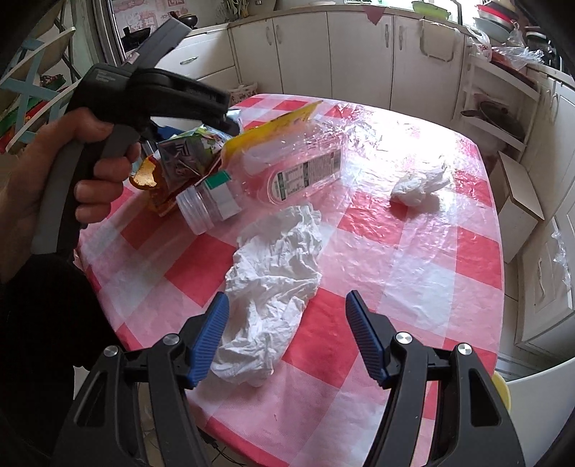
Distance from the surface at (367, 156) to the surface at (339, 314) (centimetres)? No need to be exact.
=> 20 cm
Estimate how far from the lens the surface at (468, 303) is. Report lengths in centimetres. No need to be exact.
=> 12 cm
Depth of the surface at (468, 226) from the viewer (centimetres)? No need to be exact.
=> 16 cm
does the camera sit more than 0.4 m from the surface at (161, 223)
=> no
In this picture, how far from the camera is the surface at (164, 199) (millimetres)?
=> 197 mm
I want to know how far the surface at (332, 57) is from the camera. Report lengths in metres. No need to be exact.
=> 0.92 m
